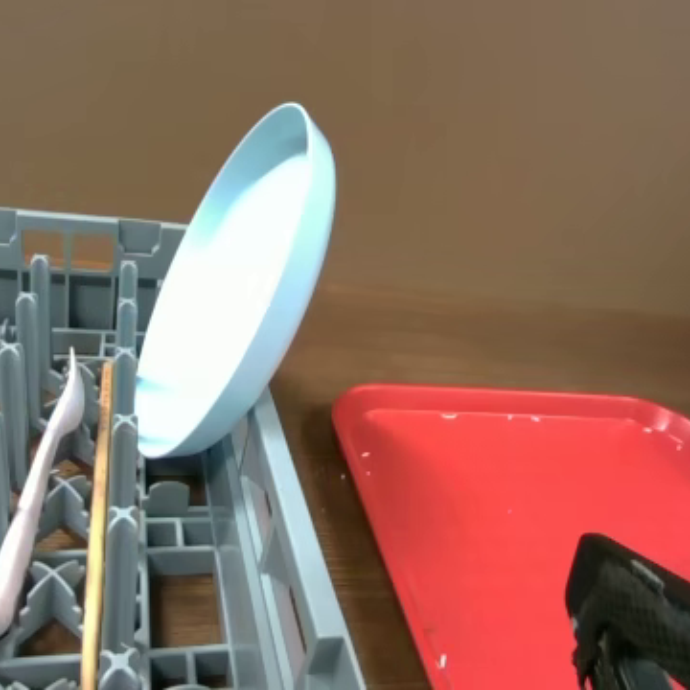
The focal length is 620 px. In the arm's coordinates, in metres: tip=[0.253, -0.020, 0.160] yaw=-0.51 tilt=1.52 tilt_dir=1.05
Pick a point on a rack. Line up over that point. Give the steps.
Rack: pixel (299, 574)
Spot straight below the gripper: below the picture
Offset right in the picture ≈ 0.021 m
Offset up in the picture ≈ 0.063 m
Picture right, in the arm's axes = (cos(yaw), sin(yaw)) = (cos(-0.51), sin(-0.51)) = (0.873, -0.488)
Picture up, in the arm's axes = (-sin(yaw), cos(yaw)) = (0.488, 0.873)
Move = offset right · picture right + offset up · picture up = 0.021 · (0.873, -0.488) + 0.063 · (0.488, 0.873) = (0.049, 0.045) m
New position = tip + move = (0.253, -0.020) + (0.049, 0.045) = (0.302, 0.025) m
Distance to move = √(0.049² + 0.045²) = 0.067 m
Lined up before the move (within 0.02 m)? 0.067 ≥ 0.02, so no
